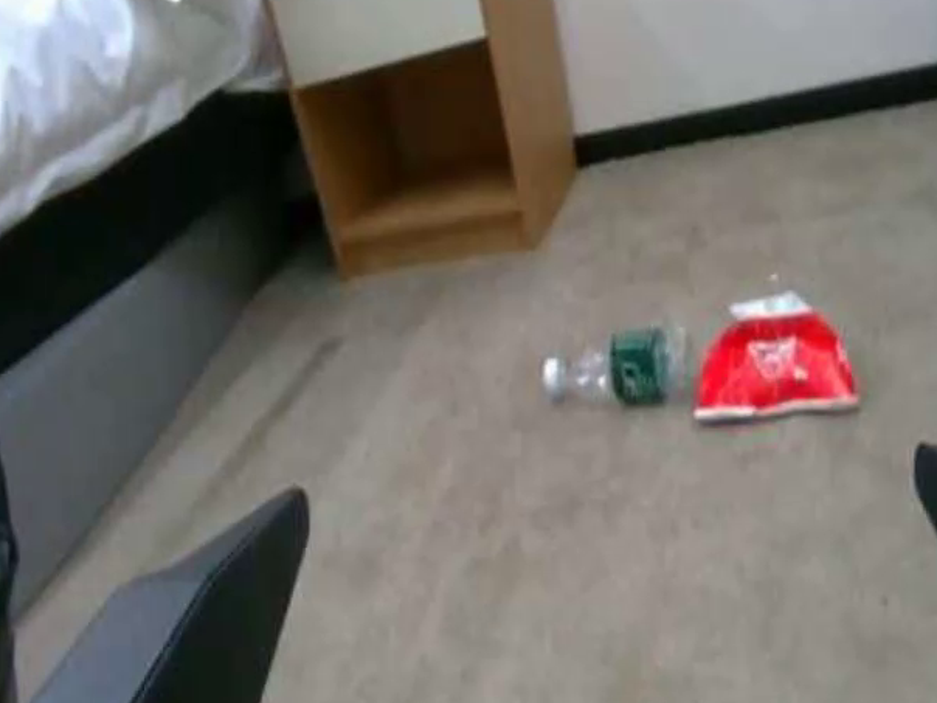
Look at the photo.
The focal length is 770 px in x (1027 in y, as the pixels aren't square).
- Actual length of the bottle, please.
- around 6.9 in
